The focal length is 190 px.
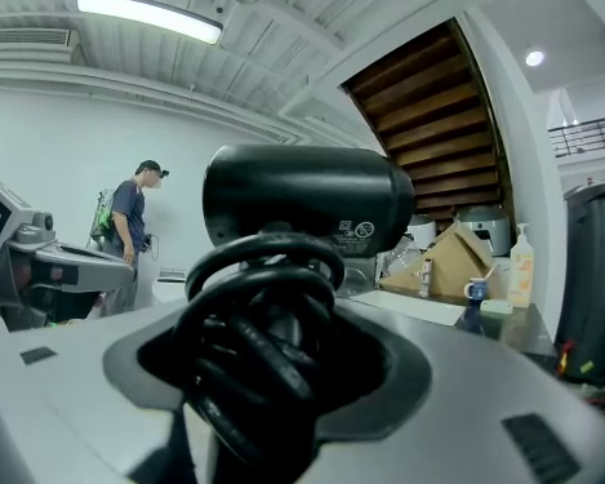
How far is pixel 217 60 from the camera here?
137.9 centimetres

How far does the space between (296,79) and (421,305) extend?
95.65 inches

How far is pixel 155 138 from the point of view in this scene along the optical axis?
1.819 m

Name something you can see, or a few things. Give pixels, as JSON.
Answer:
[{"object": "hair dryer", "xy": [306, 196]}]

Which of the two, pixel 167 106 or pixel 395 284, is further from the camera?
pixel 167 106

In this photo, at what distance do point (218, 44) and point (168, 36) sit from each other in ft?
2.013

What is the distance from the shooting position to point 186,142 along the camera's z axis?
208.8 centimetres

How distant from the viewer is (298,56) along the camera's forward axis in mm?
1449

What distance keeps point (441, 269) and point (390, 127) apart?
1827 millimetres

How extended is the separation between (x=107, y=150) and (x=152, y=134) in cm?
62.0

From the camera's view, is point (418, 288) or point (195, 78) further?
point (195, 78)

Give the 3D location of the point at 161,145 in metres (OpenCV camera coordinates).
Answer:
(-1.795, -1.201, 1.886)

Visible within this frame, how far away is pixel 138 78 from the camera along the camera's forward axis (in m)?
1.250

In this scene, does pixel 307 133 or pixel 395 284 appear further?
pixel 307 133

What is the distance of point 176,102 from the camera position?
1682mm

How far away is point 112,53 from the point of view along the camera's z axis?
85.1 centimetres

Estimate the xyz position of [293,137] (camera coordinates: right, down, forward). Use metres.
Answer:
(-0.101, -1.578, 2.685)

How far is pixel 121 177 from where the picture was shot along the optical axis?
1.619 meters
